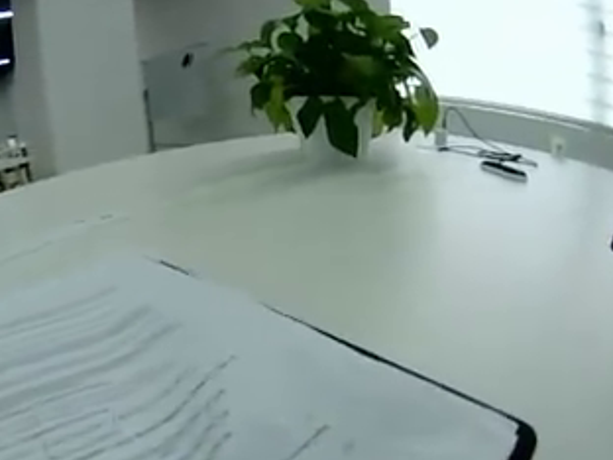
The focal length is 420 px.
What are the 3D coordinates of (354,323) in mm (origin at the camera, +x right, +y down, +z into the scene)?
(28, 51, 228)

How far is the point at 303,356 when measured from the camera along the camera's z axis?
177 millimetres

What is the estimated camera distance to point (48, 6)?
2018mm

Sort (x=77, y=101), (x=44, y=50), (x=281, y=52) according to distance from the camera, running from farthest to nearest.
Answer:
(x=77, y=101) → (x=44, y=50) → (x=281, y=52)

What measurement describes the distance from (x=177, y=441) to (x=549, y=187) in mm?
801

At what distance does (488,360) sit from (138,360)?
6.96 inches

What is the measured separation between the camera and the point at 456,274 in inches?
11.73

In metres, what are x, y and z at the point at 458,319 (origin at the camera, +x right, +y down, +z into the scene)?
(0.093, 0.049, 0.234)

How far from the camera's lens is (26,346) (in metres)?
0.178

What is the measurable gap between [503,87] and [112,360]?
2.323m

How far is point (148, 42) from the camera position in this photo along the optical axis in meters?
3.440

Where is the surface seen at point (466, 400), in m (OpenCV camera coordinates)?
(0.075, 0.071, 0.164)

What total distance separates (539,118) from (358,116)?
1660 millimetres

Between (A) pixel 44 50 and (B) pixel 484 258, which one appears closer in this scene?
(B) pixel 484 258

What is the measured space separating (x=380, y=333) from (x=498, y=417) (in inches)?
3.48

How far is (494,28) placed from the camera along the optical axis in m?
1.899

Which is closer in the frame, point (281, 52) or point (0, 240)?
point (0, 240)

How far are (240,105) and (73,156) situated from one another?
4.039 ft

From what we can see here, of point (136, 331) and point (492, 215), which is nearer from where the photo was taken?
point (136, 331)

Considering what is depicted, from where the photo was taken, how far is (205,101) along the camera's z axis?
10.151 ft

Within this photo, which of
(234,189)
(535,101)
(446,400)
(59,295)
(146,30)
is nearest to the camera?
(446,400)

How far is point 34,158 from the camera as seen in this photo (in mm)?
2462

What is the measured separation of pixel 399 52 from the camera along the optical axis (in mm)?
713
